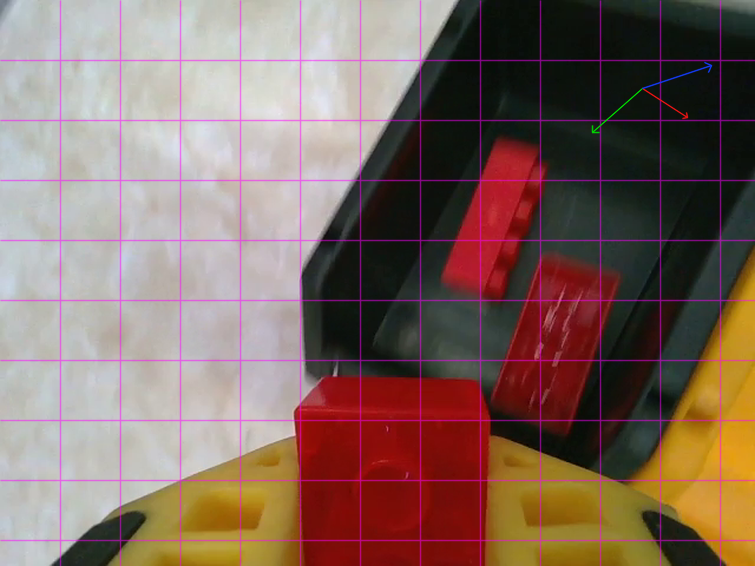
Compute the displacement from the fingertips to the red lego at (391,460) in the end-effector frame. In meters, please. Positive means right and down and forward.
+0.001, -0.017, -0.016
